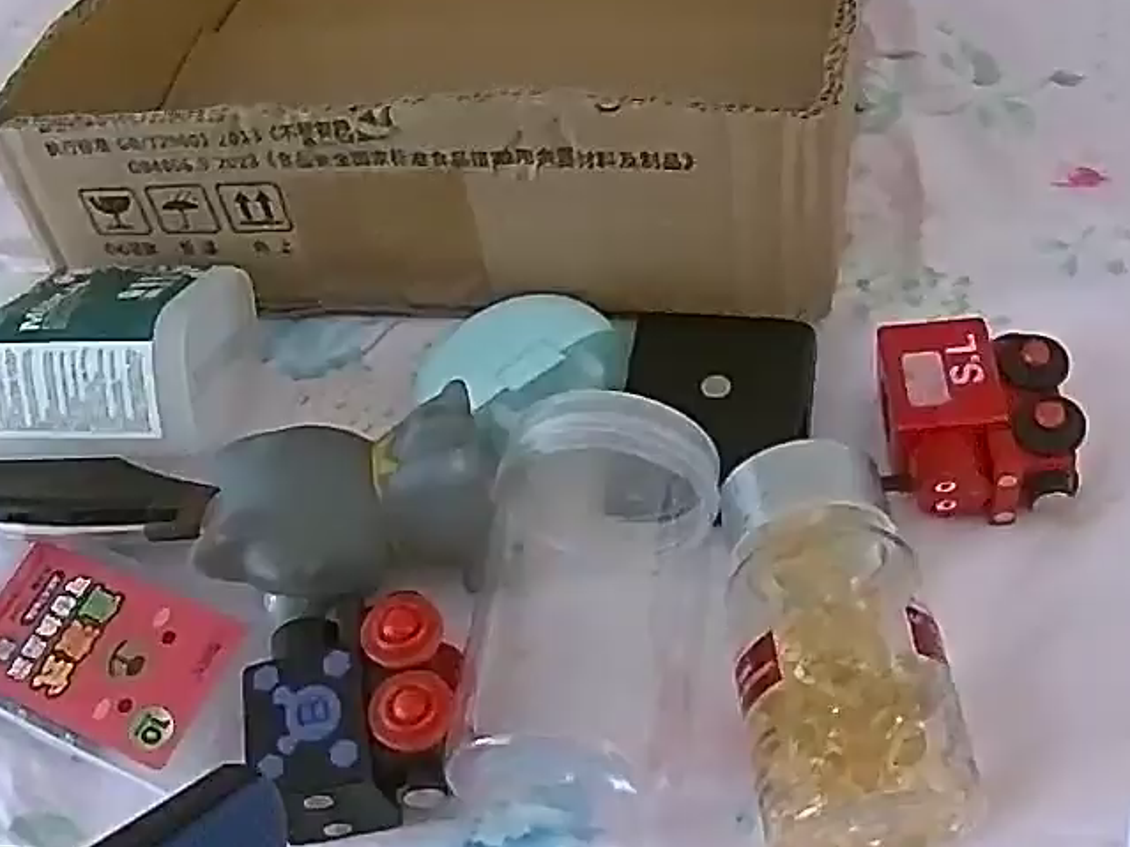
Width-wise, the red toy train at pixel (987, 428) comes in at 5.0 centimetres.
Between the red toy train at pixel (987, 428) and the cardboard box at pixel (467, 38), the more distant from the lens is the cardboard box.
